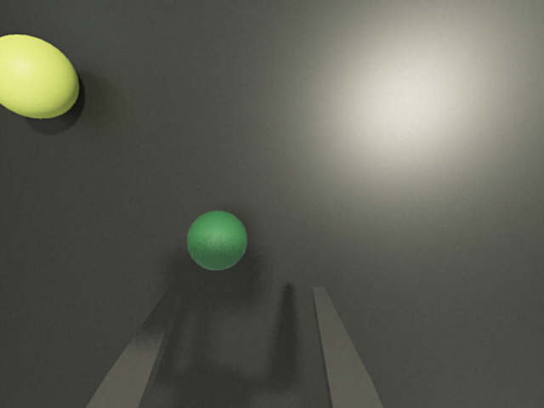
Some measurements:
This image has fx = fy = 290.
the depth at the ball @ (217, 240)?
A. 373 mm
B. 51 mm
C. 99 mm
D. 192 mm
D. 192 mm

I need to know: is the surface at (520, 28) nearer the camera than the surface at (43, 313) is?
A. No
B. Yes
B. Yes

Is the surface at (57, 67) located more distant from the camera compared to the surface at (82, 347)?
A. Yes
B. No
B. No

Tell me how far into the scene the surface at (338, 300) sits, measured from the camera.
A. 144 mm
B. 349 mm
C. 92 mm
D. 224 mm
D. 224 mm

From the camera, how far is the surface at (337, 148)?
A. 363 mm
B. 129 mm
C. 216 mm
C. 216 mm

Please report the distance between the lens and the surface at (425, 138).
A. 206 mm
B. 104 mm
A. 206 mm

Report the point-to-point distance between the ball @ (217, 240) and the surface at (520, 28).
A. 481 mm
B. 122 mm
C. 242 mm
C. 242 mm

